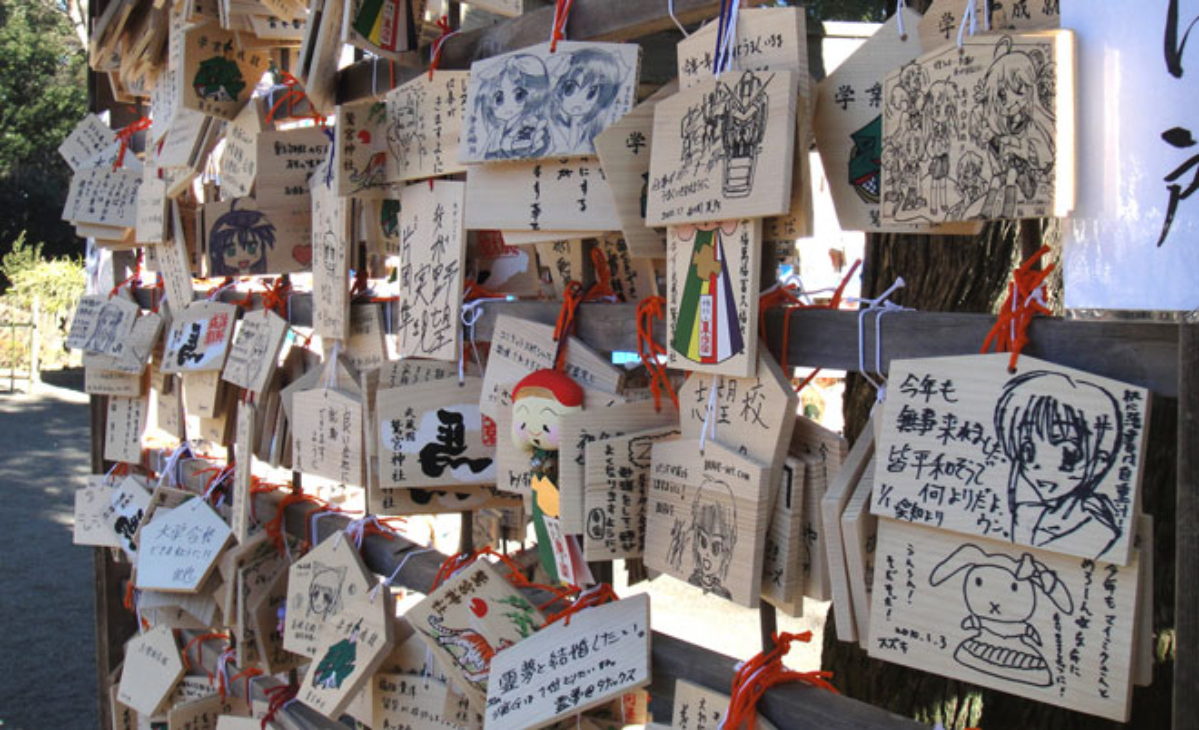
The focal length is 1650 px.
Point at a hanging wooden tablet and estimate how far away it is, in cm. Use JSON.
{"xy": [1014, 453], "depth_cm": 86.3}
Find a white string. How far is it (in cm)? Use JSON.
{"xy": [709, 414], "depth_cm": 107.2}
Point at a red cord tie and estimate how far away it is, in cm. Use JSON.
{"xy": [1020, 309], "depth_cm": 88.8}
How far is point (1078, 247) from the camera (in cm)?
84.9
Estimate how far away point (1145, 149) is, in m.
0.81
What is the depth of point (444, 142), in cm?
135.2
